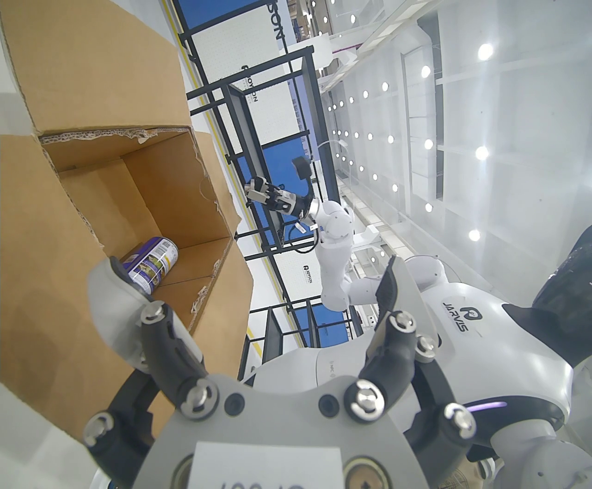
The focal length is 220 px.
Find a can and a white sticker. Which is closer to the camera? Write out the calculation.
Can: at (149, 264), depth ≈ 35.0 cm
White sticker: at (220, 466), depth ≈ 4.7 cm
Comparison: 4.7 < 35.0
Closer to the camera: white sticker
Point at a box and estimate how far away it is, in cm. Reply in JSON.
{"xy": [114, 168], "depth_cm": 39.4}
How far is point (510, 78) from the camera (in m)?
2.95
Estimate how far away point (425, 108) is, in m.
4.34
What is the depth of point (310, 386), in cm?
49.3
